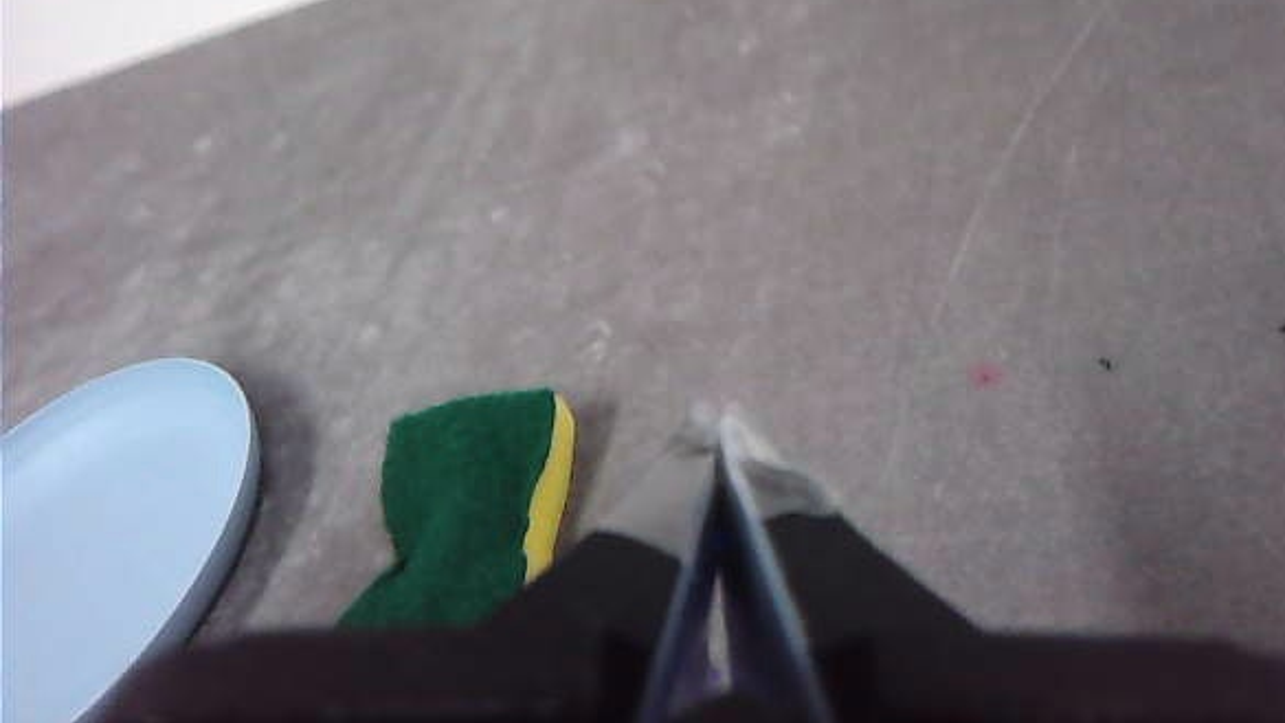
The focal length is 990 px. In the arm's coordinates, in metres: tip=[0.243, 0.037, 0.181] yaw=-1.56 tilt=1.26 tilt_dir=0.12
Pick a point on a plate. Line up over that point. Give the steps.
Plate: at (110, 539)
Where the gripper would land: below the image
Error right in the image ≈ -0.326 m
Error up in the image ≈ 0.164 m
Image right, in the arm's axes = (cos(yaw), sin(yaw)) = (cos(-1.56), sin(-1.56)) = (0.011, -1.000)
Image up, in the arm's axes = (-sin(yaw), cos(yaw)) = (1.000, 0.011)
Move = error right * image right + error up * image up = -0.326 * (0.011, -1.000) + 0.164 * (1.000, 0.011) = (0.160, 0.328) m
Target = tip + move = (0.243, 0.037) + (0.160, 0.328) = (0.403, 0.365) m
Distance to move = sqrt(0.160^2 + 0.328^2) = 0.365 m
Already lined up (within 0.02 m)? 0.365 >= 0.02, so no
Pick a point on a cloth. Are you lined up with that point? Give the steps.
Cloth: at (466, 502)
Where the gripper would land: below the image
Error right in the image ≈ -0.134 m
Error up in the image ≈ 0.119 m
Image right, in the arm's axes = (cos(yaw), sin(yaw)) = (cos(-1.56), sin(-1.56)) = (0.011, -1.000)
Image up, in the arm's axes = (-sin(yaw), cos(yaw)) = (1.000, 0.011)
Move = error right * image right + error up * image up = -0.134 * (0.011, -1.000) + 0.119 * (1.000, 0.011) = (0.118, 0.135) m
Target = tip + move = (0.243, 0.037) + (0.118, 0.135) = (0.361, 0.172) m
Distance to move = sqrt(0.118^2 + 0.135^2) = 0.179 m
Lined up (within 0.02 m)? 0.179 >= 0.02, so no
